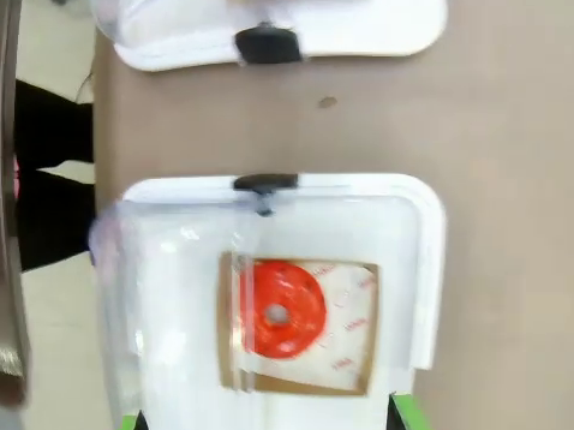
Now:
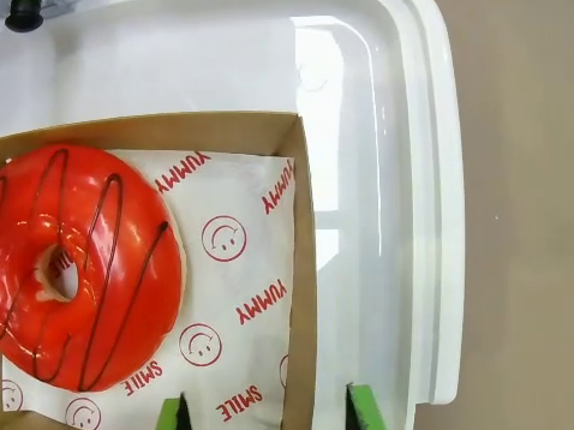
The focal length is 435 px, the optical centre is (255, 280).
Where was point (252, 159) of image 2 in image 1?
[356, 267]
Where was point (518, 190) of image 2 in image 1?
[469, 280]
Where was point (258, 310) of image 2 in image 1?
[353, 327]
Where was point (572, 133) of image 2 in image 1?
[503, 252]
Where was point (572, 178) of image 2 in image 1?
[499, 274]
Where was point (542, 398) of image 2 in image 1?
[476, 372]
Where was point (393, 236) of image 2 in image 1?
[409, 302]
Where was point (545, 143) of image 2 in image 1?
[487, 258]
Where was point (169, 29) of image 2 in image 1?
[322, 205]
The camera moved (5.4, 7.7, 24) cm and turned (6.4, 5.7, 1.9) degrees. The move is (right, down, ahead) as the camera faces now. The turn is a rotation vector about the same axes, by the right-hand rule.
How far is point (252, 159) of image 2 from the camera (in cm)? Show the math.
Same point in image 1: (356, 267)
Lens distortion: small
Corrected for the turn = (356, 267) rotated by (-6.4, -5.7, -1.9) degrees = (312, 313)
Shift in y = 313 - 159 = 154 px
Pixels from centre = 313 - 280 = 33 px
Depth = (focal length × move down - pixels from centre × move ahead) / shift = (435 × 7.7 - 33 × 24) / 154 = (3349.5 - 792) / 154 = 2557.5 / 154 = 16.6 cm
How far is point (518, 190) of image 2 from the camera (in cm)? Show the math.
Same point in image 1: (469, 280)
Lens distortion: too large to triangulate
Depth by eye ≈ 16.1 cm
